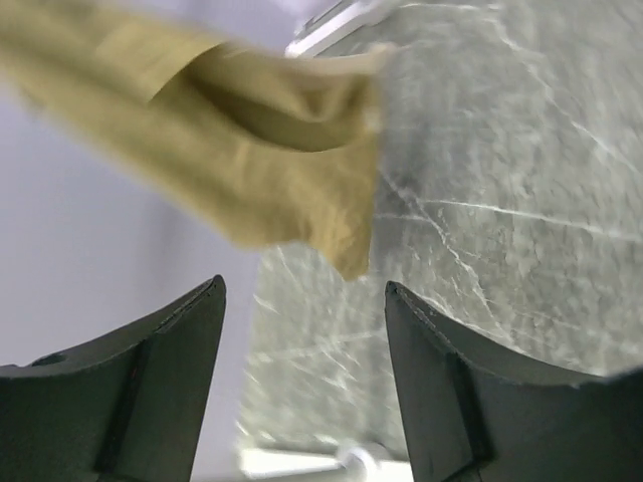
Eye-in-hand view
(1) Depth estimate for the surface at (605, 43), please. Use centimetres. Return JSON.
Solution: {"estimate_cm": 32.2}
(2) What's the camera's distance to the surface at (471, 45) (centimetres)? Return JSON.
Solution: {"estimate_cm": 42.2}
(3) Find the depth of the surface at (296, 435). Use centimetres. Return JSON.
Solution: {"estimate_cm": 46.6}
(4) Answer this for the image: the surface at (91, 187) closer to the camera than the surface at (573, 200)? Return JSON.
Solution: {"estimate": false}
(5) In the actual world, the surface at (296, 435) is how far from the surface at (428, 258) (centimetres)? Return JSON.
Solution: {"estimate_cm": 26.3}
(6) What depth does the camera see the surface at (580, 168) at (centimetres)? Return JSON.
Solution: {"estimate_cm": 31.2}
